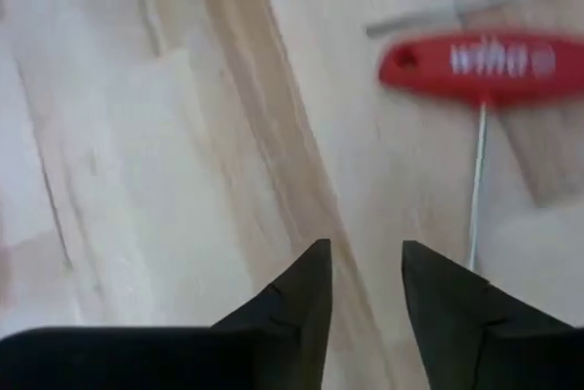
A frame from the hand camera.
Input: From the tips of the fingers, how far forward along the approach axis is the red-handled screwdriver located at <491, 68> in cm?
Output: 3 cm.
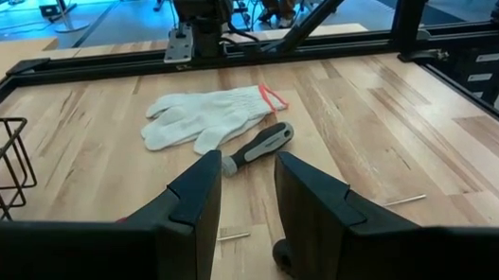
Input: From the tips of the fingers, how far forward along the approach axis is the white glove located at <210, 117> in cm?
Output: 29 cm.
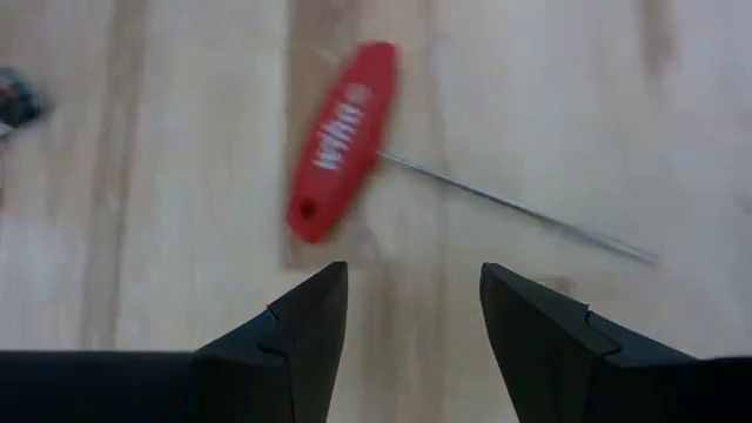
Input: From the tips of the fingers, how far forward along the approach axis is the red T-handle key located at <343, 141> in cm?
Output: 4 cm.
